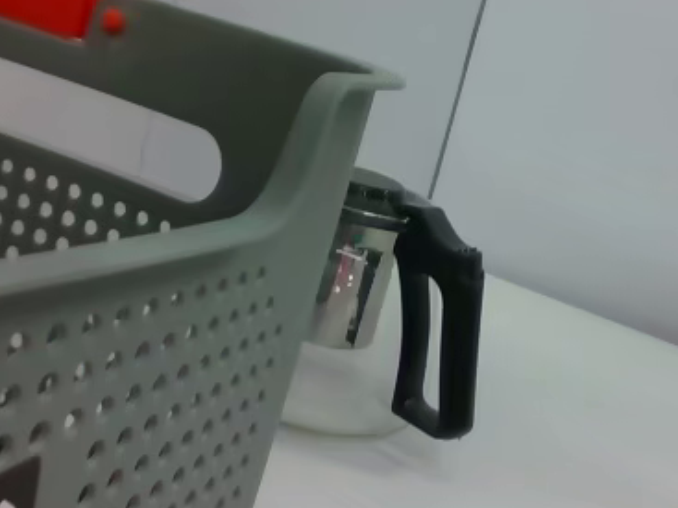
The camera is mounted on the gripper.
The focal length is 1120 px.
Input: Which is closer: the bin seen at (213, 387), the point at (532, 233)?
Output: The bin seen at (213, 387).
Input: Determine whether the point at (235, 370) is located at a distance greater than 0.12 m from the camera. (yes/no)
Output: Yes.
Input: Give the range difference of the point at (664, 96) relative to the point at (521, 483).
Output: Roughly 0.320 m.
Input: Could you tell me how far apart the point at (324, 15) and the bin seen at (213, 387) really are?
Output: Roughly 0.701 m.
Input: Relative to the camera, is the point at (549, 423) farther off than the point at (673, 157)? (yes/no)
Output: No.
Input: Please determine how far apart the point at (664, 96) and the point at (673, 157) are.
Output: Roughly 0.049 m.
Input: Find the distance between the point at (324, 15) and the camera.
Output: Roughly 0.951 m.
